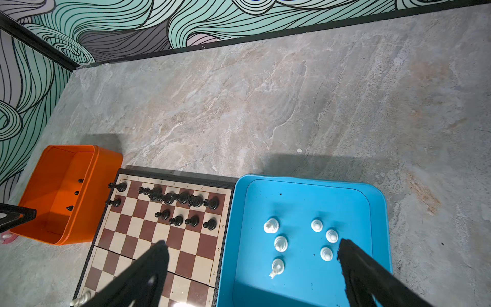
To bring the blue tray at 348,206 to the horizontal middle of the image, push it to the left.
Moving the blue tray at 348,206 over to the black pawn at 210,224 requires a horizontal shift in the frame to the left.
